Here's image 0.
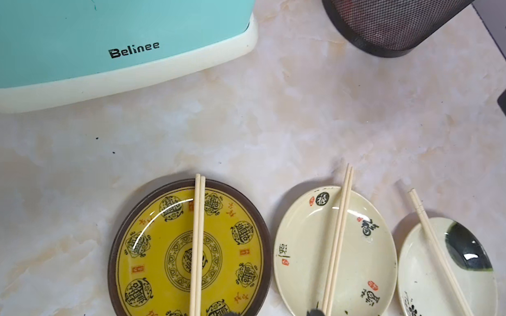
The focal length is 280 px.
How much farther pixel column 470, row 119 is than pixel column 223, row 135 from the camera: 3.9 in.
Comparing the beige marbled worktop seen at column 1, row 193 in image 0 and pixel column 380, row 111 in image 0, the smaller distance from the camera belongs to the beige marbled worktop seen at column 1, row 193 in image 0.
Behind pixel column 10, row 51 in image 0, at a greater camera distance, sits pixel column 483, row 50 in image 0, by 10.1 in.
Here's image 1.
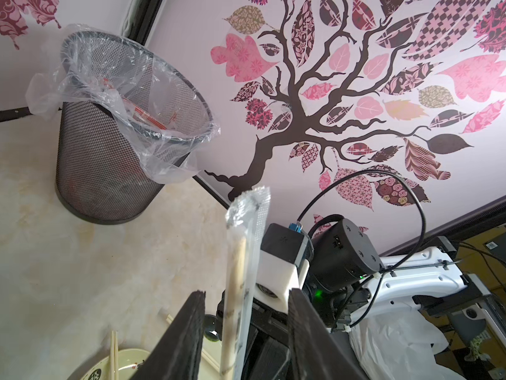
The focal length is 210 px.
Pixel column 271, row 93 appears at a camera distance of 23.7 in.
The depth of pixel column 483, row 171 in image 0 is 15.7 in.
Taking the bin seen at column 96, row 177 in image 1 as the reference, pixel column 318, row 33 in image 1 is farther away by 6.7 in.
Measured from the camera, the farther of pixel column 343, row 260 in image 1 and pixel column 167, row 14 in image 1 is pixel column 167, row 14 in image 1.
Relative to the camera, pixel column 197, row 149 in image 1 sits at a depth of 14.0 in.
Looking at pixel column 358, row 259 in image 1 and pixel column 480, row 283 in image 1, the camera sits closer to pixel column 358, row 259 in image 1.
